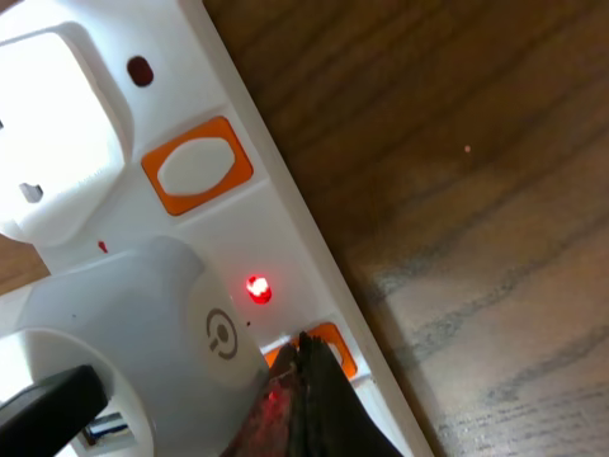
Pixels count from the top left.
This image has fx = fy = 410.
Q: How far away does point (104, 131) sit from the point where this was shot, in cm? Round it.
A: around 8 cm
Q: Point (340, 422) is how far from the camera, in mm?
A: around 63 mm
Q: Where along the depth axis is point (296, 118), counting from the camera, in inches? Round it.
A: around 4 in
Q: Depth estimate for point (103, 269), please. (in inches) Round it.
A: around 3 in
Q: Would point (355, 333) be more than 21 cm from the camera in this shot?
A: nope
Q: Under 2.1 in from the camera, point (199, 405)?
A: nope
